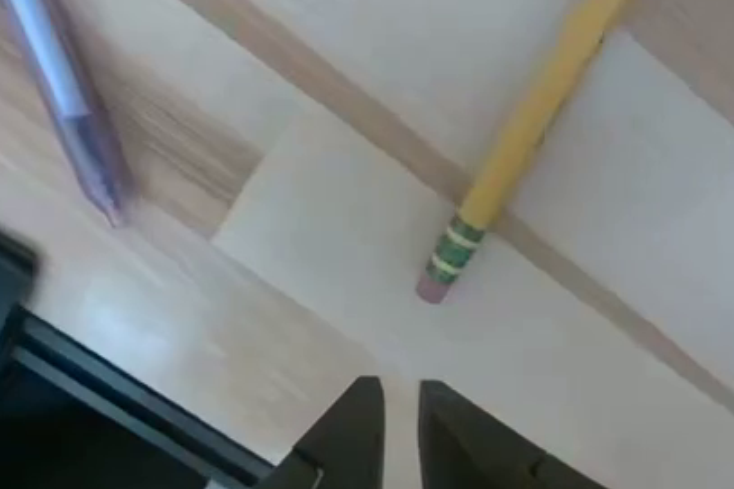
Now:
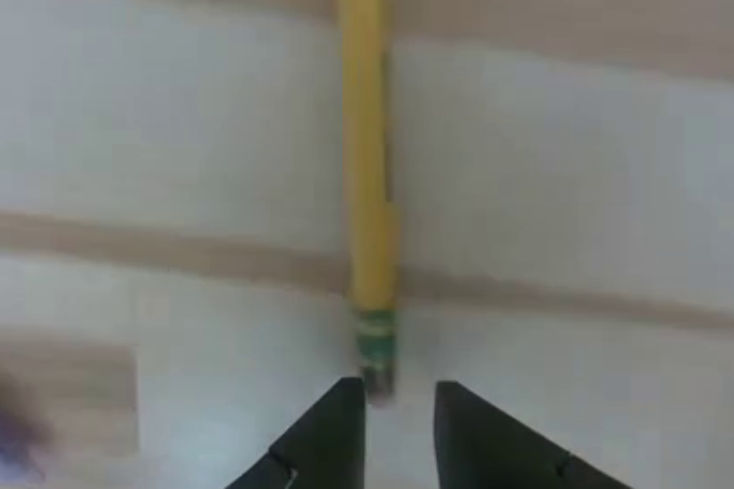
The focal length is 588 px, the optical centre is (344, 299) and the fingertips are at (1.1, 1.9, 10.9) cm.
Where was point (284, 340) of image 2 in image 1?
[386, 212]
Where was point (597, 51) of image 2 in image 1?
out of view
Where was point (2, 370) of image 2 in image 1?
[143, 115]
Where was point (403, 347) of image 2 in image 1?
[472, 262]
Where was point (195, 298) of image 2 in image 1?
[339, 142]
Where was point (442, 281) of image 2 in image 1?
[526, 232]
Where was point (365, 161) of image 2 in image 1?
[539, 107]
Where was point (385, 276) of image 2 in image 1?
[491, 207]
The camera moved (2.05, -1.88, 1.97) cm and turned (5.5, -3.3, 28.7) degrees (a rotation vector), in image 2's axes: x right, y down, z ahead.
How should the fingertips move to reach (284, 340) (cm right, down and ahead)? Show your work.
Match in image 1: (386, 212)
Lens distortion: small
With the camera's turn undone = (386, 212) rotated by (-5.5, 3.3, -28.7) degrees = (385, 249)
Parallax in x = 385 - 284 = 101 px
Pixels from centre = 385 - 344 = 41 px
Depth = (focal length · move right - pixels from centre · move ahead) / parallax = (588 · 2.05 - 41 · 1.97) / 101 = (1205.4 - 80.77) / 101 = 1124.63 / 101 = 11.1 cm
Right of the camera = (x - centre x) · depth / focal length = (284 - 344) · 11.1 / 588 = -1.1 cm
Down from the camera = (y - centre y) · depth / focal length = (340 - 299) · 11.1 / 588 = 0.8 cm
Offset = (right, down, depth) - fingertips = (-1.1, 0.8, 11.1) - (1.1, 1.9, 10.9) = (-2.2, -1.1, 0.2) cm
Would closing now pinch that exact spot? maybe
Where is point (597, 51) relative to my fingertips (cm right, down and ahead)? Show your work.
Match in image 1: out of view, so can't triangulate
Depth ≈ 9.1 cm
Right of the camera = (x - centre x) · depth / focal length = (597 - 344) · 9.1 / 588 = 3.9 cm
Down from the camera = (y - centre y) · depth / focal length = (51 - 299) · 9.1 / 588 = -3.8 cm
Offset = (right, down, depth) - fingertips = (3.9, -3.8, 9.1) - (1.1, 1.9, 10.9) = (2.8, -5.7, -1.8) cm
Would closing now pinch that exact spot? no
